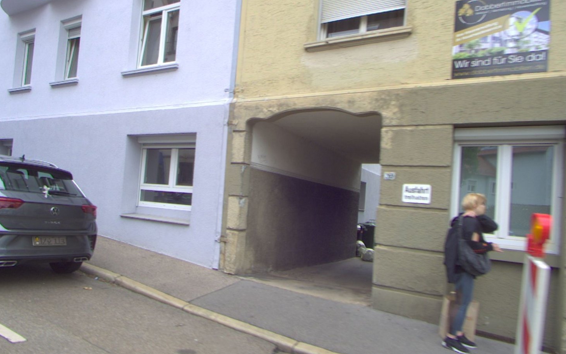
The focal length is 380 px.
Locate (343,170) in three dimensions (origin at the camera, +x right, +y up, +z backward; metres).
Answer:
(1.73, 0.17, -11.15)

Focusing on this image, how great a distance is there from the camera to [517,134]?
4.93m

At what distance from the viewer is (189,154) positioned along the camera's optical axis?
12241 millimetres

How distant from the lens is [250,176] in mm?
6614

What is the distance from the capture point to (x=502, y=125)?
4.92 m

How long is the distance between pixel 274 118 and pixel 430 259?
308cm

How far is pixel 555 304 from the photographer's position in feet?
15.3

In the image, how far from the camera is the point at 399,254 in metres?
5.18

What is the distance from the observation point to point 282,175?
7.68 metres

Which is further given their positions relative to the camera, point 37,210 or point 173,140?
point 173,140

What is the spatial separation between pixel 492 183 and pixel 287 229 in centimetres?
389

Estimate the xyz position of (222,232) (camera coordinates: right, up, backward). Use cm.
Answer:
(-105, -91, -649)

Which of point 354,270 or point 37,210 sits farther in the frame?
point 354,270

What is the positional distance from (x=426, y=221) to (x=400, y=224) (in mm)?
321

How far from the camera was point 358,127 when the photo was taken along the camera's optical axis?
7198mm

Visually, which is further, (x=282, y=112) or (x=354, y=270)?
(x=354, y=270)

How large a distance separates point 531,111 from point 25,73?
11.8 m

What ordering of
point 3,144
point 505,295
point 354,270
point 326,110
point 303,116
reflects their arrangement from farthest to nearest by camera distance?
1. point 3,144
2. point 354,270
3. point 303,116
4. point 326,110
5. point 505,295

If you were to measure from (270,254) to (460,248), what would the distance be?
3783 mm

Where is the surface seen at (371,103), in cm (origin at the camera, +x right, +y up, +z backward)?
(123, 100, -552)

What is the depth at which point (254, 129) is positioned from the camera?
6721mm

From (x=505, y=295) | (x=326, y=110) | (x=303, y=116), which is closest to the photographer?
(x=505, y=295)

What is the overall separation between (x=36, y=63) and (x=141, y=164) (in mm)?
4570
